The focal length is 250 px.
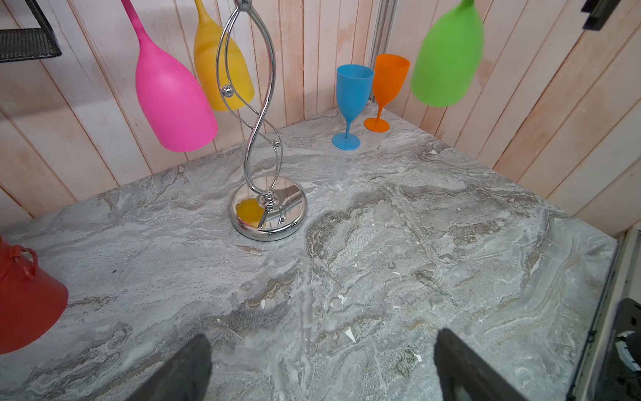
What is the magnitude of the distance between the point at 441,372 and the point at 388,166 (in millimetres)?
548

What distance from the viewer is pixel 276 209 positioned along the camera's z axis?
0.459m

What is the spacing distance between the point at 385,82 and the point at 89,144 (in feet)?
2.071

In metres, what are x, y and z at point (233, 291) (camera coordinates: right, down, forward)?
(-0.131, 0.129, 0.374)

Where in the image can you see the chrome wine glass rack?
[269, 212]

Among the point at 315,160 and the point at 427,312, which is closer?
the point at 427,312

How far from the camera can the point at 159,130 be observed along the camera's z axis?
32.3cm

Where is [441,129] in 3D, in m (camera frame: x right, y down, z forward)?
(0.372, -0.202, 0.763)

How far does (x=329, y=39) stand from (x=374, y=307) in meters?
0.645

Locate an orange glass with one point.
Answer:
[389, 79]

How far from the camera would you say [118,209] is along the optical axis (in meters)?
0.463

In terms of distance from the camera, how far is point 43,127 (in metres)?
0.410

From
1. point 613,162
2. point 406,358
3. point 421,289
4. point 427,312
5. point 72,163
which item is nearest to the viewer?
point 406,358

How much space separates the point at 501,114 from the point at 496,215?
27.7 centimetres

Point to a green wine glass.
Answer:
(448,59)

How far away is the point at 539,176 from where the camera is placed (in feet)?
2.027

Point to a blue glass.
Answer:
[352, 90]

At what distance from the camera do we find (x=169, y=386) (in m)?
0.069

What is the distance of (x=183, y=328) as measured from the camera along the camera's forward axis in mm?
335

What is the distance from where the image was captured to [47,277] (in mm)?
329

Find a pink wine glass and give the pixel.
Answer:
(171,98)

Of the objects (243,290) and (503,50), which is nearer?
(243,290)
